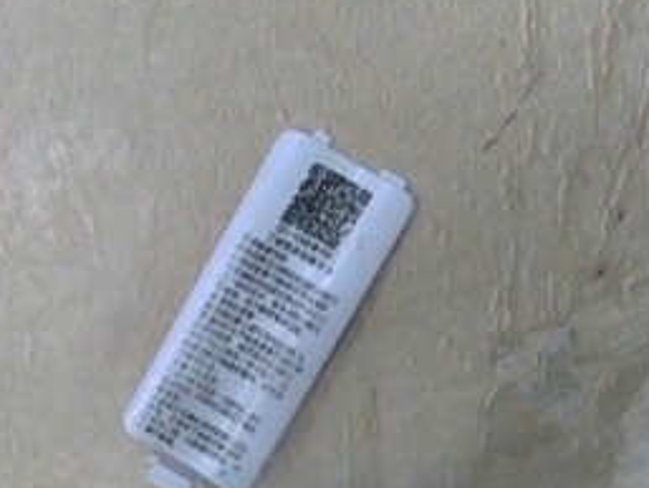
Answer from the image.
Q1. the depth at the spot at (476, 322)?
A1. 17.6 cm from the camera.

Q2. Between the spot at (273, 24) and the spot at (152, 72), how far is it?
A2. The distance is about 2.1 cm.

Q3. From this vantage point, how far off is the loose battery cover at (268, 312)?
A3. 17.4 cm, roughly.

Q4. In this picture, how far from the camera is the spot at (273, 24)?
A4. 17.2 cm from the camera.

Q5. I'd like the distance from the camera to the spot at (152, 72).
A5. Somewhere near 17.5 cm.

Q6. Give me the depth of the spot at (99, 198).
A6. About 17.8 cm.

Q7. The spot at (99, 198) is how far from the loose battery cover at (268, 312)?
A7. It's about 3.3 cm.

